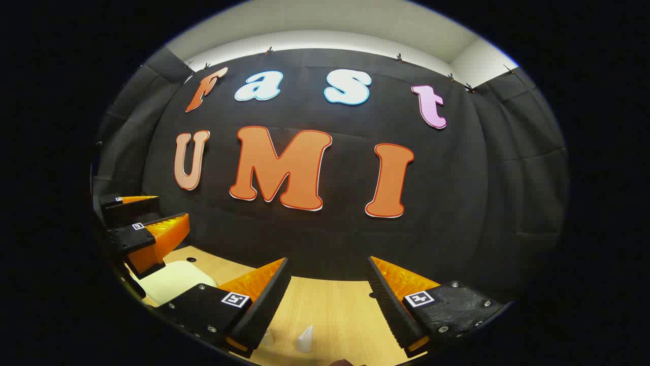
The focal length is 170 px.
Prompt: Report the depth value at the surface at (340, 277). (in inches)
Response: Roughly 24.1 in.

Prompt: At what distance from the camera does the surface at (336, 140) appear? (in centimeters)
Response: Close to 55.3 cm.

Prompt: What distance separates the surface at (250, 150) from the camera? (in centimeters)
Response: 54.7 cm, roughly.

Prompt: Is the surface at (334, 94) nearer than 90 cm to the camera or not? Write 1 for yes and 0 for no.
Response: 1

